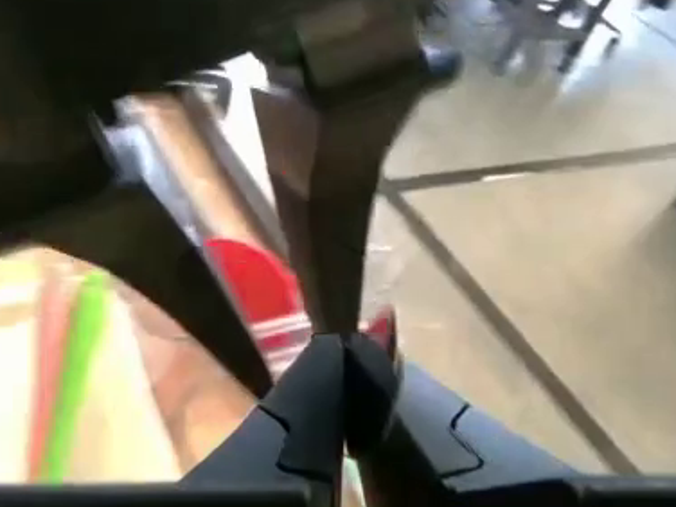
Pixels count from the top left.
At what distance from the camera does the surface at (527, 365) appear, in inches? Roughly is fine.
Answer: 68 inches, roughly.
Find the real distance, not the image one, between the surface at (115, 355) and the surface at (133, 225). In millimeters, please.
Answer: It comes to 230 millimeters.
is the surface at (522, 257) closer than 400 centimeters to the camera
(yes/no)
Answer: Yes
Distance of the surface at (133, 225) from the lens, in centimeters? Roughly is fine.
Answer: Depth: 10 centimeters.
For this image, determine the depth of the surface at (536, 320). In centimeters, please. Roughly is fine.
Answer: 188 centimeters.
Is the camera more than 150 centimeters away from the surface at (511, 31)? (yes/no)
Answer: Yes
